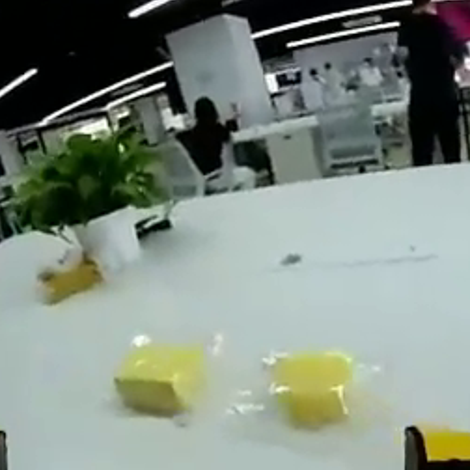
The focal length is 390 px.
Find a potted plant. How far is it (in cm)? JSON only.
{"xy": [84, 189], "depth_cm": 78.7}
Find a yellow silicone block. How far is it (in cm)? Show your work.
Position in the image: (159, 379)
Endpoints: (116, 376), (202, 383)
Span in the image = √((202 − 116)² + (383 − 376)²) = 86 px
Real span ≈ 9.6 cm
Depth = focal length × real span / span in the image = 390 × 9.6 / 86 = 43.5 cm
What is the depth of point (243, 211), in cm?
107.5
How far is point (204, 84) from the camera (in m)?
5.28
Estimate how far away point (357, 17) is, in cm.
514.5
